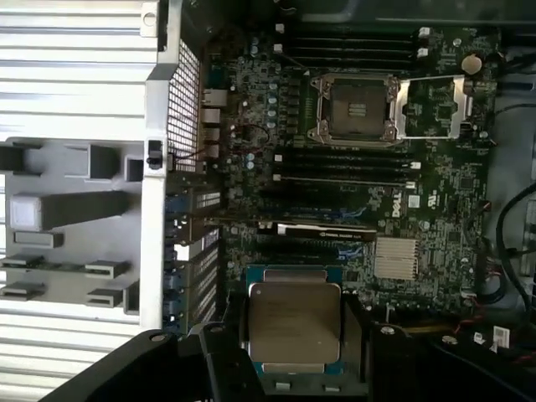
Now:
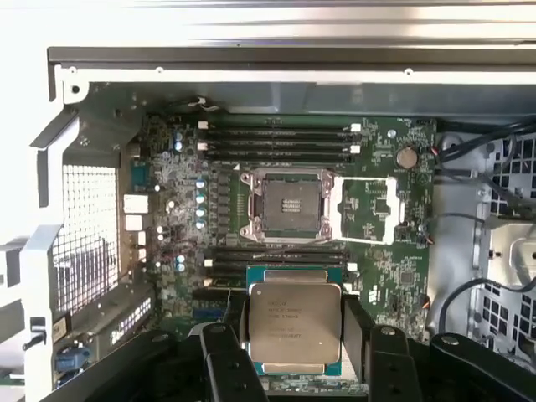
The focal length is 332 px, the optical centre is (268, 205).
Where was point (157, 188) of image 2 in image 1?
[232, 88]
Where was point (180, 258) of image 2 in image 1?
[250, 156]
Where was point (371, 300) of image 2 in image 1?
[430, 204]
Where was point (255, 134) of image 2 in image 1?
[326, 40]
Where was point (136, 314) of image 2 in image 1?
[208, 198]
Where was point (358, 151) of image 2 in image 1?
[425, 54]
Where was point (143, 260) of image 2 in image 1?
[216, 155]
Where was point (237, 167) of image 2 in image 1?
[307, 73]
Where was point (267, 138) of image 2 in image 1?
[337, 45]
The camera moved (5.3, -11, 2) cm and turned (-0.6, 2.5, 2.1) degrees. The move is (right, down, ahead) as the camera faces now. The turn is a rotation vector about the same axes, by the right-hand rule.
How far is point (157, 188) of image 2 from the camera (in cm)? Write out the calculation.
In image 1: (232, 88)
Lens distortion: small
Without the rotation = (232, 88) rotated by (0.6, -2.5, -2.1) degrees = (213, 85)
Disparity in y = 85 - 188 = -103 px
Pixels from centre = 85 - 205 = -120 px
Depth = (focal length * move down - pixels from centre * move ahead) / disparity = (332 * (-11) - (-120) * 2) / (-103) = (-3652 - (-240)) / (-103) = -3412 / (-103) = 33.1 cm
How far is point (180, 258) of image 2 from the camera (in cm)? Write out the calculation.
In image 1: (250, 156)
Lens distortion: small
Without the rotation = (250, 156) rotated by (0.6, -2.5, -2.1) degrees = (234, 153)
Disparity in y = 153 - 258 = -105 px
Pixels from centre = 153 - 205 = -52 px
Depth = (focal length * move down - pixels from centre * move ahead) / disparity = (332 * (-11) - (-52) * 2) / (-105) = (-3652 - (-104)) / (-105) = -3548 / (-105) = 33.8 cm
